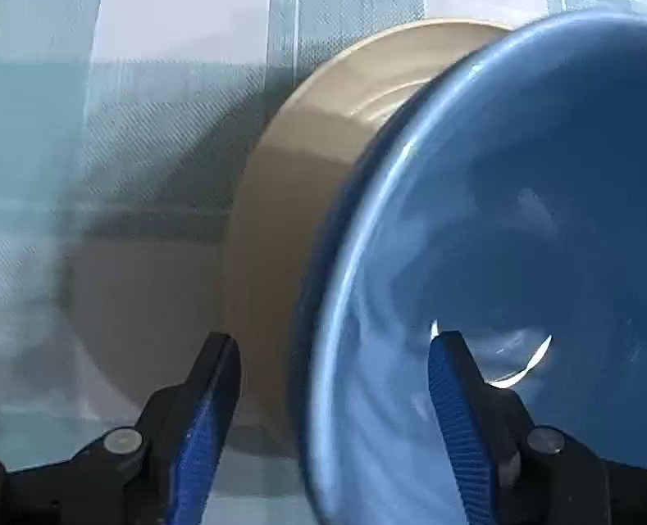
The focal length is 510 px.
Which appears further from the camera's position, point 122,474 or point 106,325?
point 106,325

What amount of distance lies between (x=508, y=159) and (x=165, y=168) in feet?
0.401

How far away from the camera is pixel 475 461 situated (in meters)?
0.085

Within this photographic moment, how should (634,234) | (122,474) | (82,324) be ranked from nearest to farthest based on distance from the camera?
1. (122,474)
2. (634,234)
3. (82,324)

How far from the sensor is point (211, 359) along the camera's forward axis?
4.15 inches

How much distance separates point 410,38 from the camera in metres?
0.159

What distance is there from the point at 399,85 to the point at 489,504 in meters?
0.140

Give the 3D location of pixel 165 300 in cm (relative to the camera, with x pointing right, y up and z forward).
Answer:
(-5.9, -1.5, 18.2)

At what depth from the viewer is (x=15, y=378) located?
6.63 inches

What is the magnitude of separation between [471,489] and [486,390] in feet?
0.068

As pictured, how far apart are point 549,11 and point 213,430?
24.5 centimetres

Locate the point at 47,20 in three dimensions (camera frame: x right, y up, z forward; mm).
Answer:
(-115, 96, 167)

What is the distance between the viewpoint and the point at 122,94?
0.176 m

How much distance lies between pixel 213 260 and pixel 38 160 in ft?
0.262

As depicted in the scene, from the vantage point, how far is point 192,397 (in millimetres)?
93

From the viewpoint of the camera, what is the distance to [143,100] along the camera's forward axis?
178 millimetres

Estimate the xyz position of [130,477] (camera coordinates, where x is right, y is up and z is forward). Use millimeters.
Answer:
(-31, -35, 72)

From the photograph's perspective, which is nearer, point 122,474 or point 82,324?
point 122,474

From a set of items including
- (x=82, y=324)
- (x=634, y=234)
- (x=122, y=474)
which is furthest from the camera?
(x=82, y=324)

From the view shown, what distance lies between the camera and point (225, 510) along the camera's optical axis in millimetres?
188

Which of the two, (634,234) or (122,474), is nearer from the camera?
(122,474)

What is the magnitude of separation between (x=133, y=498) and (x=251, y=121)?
0.149 metres

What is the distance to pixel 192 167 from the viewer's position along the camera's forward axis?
183mm
